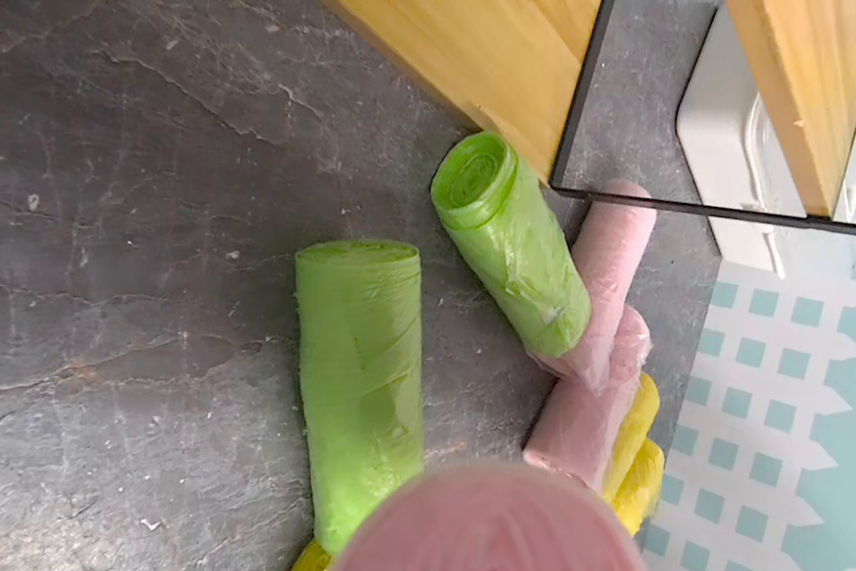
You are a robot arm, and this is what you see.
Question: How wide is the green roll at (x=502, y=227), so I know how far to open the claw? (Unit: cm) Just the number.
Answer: 5.2

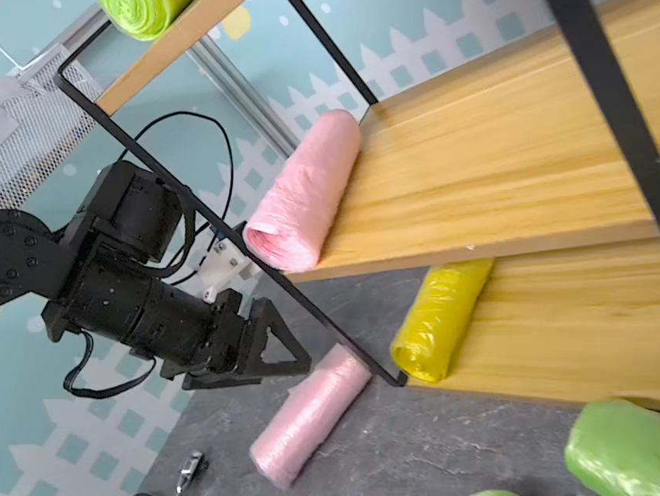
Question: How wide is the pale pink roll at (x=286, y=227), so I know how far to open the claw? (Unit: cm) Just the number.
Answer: 5.0

